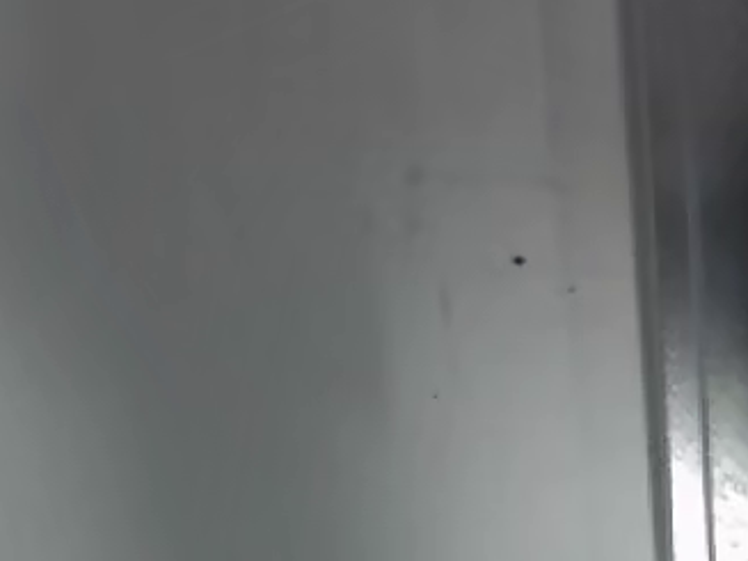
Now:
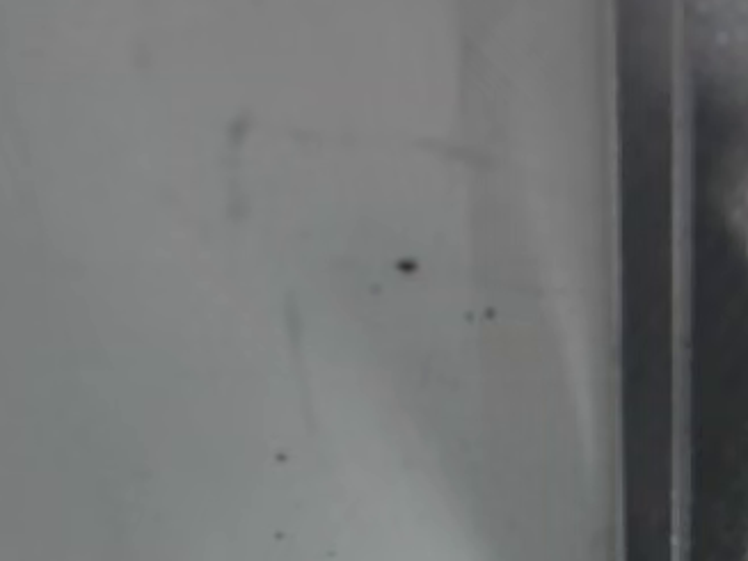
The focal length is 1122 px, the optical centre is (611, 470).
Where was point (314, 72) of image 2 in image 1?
[438, 142]
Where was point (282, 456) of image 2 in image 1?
[413, 389]
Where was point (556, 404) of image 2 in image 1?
[589, 345]
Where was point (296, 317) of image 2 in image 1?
[424, 294]
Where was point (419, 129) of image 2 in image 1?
[501, 173]
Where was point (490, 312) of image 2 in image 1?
[545, 286]
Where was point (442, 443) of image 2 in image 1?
[516, 374]
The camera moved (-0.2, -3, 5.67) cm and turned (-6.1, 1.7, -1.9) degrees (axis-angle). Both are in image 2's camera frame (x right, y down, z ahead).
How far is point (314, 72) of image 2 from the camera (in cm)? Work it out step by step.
In image 1: (438, 142)
Lens distortion: small
With the camera's turn undone = (438, 142) rotated by (6.1, -1.7, 1.9) degrees = (410, -1)
Parallax in x = 410 - 314 = 96 px
Pixels from centre = 410 - 611 = -201 px
Depth = (focal length * move right - pixels from centre * move ahead) / parallax = (1122 * (-0.2) - (-201) * 5.67) / 96 = (-224.4 - (-1139.67)) / 96 = 915.27 / 96 = 9.5 cm
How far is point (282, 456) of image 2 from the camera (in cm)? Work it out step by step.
In image 1: (413, 389)
Lens distortion: small
With the camera's turn undone = (413, 389) rotated by (6.1, -1.7, 1.9) degrees = (380, 259)
Parallax in y = 259 - 456 = -197 px
Pixels from centre = 259 - 470 = -211 px
Depth = (focal length * move down - pixels from centre * move ahead) / parallax = (1122 * (-3) - (-211) * 5.67) / (-197) = (-3366 - (-1196.37)) / (-197) = -2169.63 / (-197) = 11.0 cm
